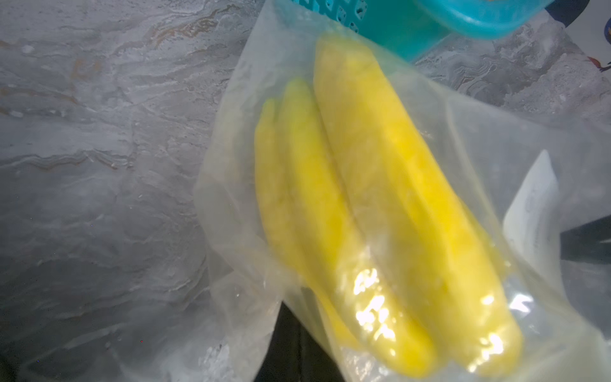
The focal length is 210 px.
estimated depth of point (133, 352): 10.9 cm
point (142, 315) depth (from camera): 11.3 cm
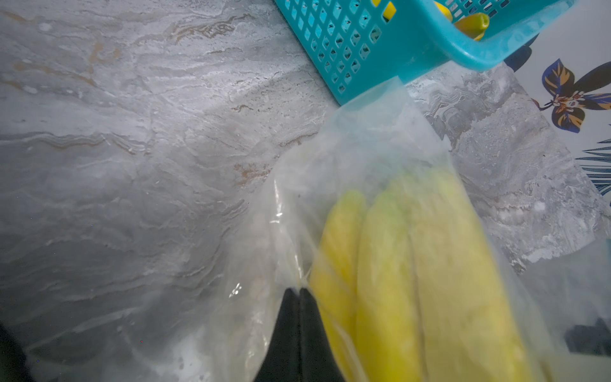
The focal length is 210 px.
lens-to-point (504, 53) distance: 11.2 cm
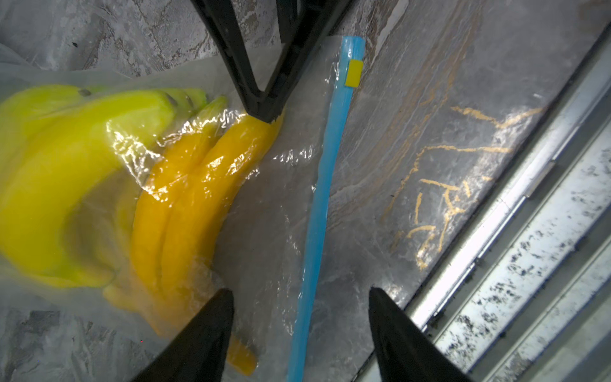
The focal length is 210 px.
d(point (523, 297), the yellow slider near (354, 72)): 15.5 cm
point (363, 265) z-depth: 14.4 cm
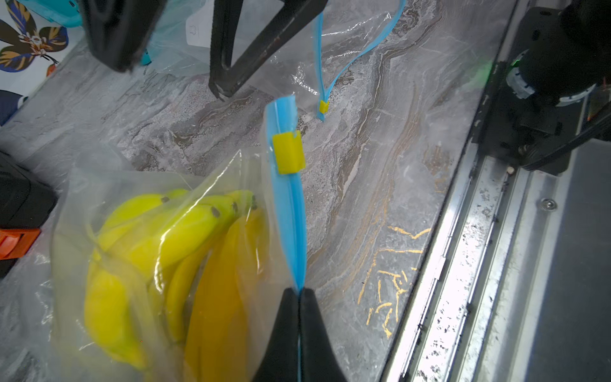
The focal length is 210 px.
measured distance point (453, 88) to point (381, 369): 29.5 cm
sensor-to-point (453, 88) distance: 26.1 cm
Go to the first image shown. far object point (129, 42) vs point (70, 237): point (129, 42)
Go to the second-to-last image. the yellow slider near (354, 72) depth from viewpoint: 14.0 cm
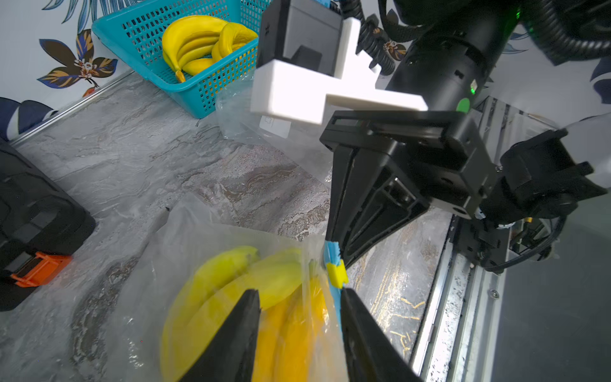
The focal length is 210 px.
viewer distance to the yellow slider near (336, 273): 12.9 cm
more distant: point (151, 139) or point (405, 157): point (151, 139)
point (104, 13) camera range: 44.0 cm
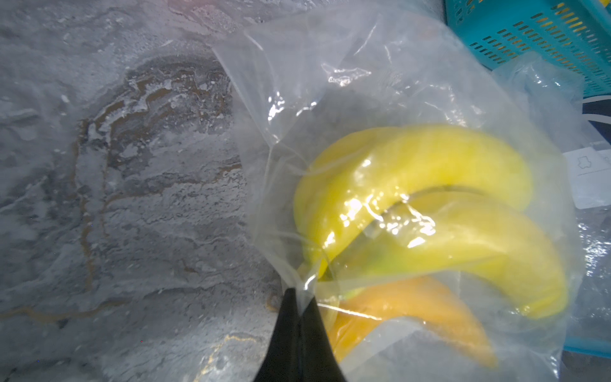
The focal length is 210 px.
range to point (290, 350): 6.3 cm
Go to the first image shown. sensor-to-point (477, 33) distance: 7.1 cm
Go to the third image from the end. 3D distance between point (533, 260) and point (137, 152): 48.2 cm
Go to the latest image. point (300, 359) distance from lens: 6.6 cm
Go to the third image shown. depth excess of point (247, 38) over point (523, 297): 5.0 cm
